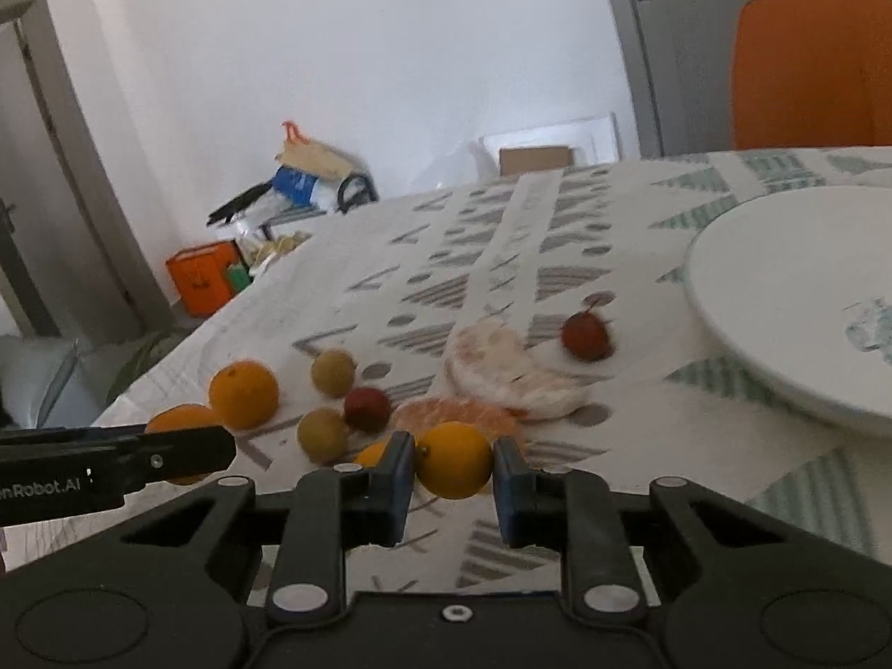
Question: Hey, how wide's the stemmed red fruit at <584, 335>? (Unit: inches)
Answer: about 1.0 inches

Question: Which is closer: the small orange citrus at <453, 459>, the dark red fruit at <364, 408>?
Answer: the small orange citrus

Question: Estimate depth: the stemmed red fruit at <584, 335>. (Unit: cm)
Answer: about 25.7 centimetres

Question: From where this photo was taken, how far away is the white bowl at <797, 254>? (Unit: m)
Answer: about 0.252 metres

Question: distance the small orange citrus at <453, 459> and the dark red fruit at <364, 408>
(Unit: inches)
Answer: about 5.5 inches

